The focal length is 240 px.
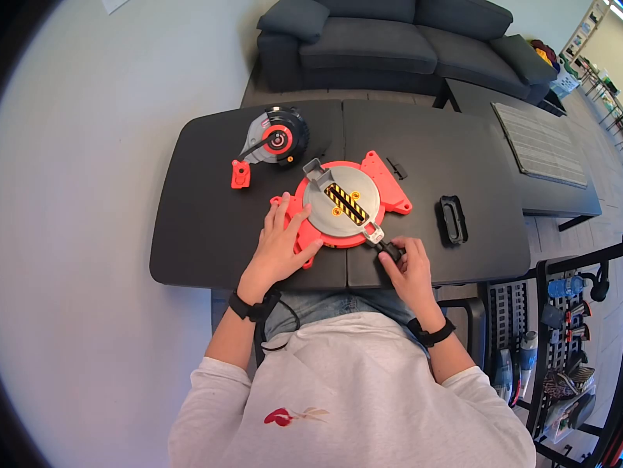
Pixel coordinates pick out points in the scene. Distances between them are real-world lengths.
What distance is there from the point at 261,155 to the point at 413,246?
0.353m

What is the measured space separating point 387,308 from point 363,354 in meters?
0.193

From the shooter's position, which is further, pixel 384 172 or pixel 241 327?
pixel 384 172

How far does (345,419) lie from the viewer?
8.37 inches

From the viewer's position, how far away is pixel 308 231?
444 mm

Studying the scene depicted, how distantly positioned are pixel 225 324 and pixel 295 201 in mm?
260

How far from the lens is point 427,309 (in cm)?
35.7

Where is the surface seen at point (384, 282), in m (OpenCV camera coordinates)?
(0.140, 0.094, 0.442)

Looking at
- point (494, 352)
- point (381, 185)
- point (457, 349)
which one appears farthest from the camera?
point (494, 352)

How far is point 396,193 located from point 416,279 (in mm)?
177

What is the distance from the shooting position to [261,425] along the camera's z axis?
21.1cm

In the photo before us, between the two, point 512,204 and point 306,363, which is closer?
point 306,363

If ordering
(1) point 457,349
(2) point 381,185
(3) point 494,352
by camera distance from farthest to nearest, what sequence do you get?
1. (3) point 494,352
2. (2) point 381,185
3. (1) point 457,349

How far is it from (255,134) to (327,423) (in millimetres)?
503

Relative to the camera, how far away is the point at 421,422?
7.19 inches

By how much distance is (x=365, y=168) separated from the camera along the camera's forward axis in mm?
466

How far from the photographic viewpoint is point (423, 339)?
0.362m

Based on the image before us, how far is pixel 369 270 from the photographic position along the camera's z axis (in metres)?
0.451

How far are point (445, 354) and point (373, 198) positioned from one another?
32.0 centimetres

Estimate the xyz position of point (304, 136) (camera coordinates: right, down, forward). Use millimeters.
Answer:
(-18, -210, 490)

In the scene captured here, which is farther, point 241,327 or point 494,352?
point 494,352

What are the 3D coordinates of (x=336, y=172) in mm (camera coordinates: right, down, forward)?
(48, -122, 462)

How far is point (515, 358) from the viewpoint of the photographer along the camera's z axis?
2.555 feet
